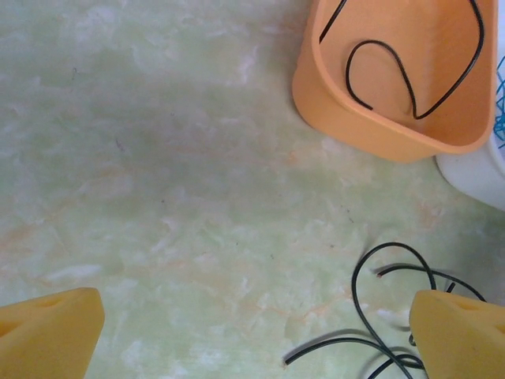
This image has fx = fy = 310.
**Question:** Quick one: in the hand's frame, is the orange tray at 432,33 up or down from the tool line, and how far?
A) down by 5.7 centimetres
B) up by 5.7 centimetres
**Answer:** B

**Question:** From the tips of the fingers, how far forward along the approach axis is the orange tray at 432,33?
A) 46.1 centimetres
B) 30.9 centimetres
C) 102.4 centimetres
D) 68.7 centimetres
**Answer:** B

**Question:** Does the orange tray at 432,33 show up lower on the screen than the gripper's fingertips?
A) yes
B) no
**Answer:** B

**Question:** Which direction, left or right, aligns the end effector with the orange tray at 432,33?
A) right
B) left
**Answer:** A

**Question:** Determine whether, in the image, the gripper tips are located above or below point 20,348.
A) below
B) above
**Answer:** B

